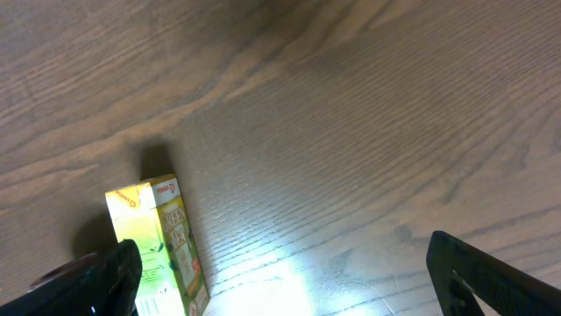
Range to the point at (165, 263)? I need it in cm. Just the number. 22.3
Tell me the distance between the camera and the point at (82, 273). I need it in cm. Just the number. 7.1
What's the depth of the point at (555, 197) in this frame? I need it in cm. Just the number. 26.6
Give me the range from the camera to the point at (266, 275). I need it in cm. Just the number. 27.8
Please compute the straight-line distance between the point at (552, 223) and the point at (266, 275). I need it in cm. Just the number. 27.6
In this picture, how far from the camera is the point at (128, 60)? I need it in cm. Just the number. 27.1
Tell me the distance between the camera and the point at (552, 223). I need it in cm. Just the number. 26.7
